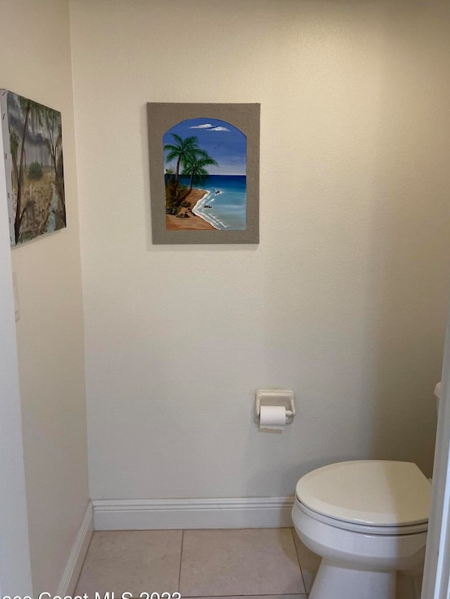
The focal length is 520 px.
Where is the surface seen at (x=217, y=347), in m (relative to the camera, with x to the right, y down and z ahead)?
(-0.03, 0.20, 2.13)

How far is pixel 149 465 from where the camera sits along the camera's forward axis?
2227 millimetres

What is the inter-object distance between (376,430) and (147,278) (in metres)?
1.16

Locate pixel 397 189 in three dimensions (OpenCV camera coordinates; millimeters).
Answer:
(678, -435, 2004)

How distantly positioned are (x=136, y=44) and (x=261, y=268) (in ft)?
3.12

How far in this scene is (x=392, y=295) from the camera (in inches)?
82.4

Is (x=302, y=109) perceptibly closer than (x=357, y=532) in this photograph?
No

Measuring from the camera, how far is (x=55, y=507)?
5.71 ft

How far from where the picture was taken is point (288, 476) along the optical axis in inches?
88.4

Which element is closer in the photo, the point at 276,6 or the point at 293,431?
the point at 276,6

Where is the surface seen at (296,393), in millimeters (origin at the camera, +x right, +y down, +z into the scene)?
(300, 396, 2174)

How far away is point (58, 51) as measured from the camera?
173cm

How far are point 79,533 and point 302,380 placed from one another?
1068 millimetres

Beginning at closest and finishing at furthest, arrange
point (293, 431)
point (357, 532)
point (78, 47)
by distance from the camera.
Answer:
1. point (357, 532)
2. point (78, 47)
3. point (293, 431)

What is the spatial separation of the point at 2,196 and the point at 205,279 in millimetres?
1224

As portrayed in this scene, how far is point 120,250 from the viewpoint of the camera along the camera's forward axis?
203cm

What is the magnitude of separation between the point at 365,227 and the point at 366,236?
0.12ft

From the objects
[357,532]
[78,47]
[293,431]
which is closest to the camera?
[357,532]

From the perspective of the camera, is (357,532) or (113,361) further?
(113,361)

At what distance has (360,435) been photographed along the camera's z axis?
7.27ft

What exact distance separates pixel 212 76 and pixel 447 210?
1.05 metres

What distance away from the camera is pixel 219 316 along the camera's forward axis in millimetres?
2095

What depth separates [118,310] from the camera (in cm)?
208
